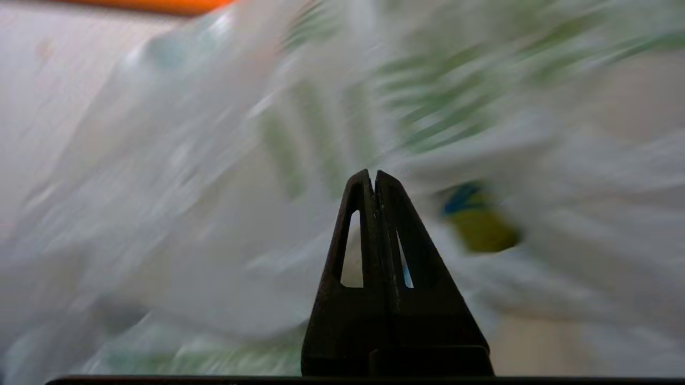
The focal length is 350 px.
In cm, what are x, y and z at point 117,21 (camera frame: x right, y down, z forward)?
(-21.0, -15.8, 32.0)

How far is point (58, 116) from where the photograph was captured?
32.9 centimetres

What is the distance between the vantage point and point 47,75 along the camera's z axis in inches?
12.97

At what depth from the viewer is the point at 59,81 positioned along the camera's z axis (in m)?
0.328

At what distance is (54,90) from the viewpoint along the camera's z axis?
0.329 metres

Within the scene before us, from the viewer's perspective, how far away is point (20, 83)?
33.3 cm

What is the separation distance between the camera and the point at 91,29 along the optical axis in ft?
1.058

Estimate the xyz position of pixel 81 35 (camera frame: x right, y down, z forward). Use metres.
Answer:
(-0.246, -0.147, 0.324)

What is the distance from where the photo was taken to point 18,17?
33.1 centimetres

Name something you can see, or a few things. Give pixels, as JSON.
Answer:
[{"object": "bag", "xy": [214, 160]}, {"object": "yellow-green pack", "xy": [478, 226]}]

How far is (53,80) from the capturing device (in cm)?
32.9
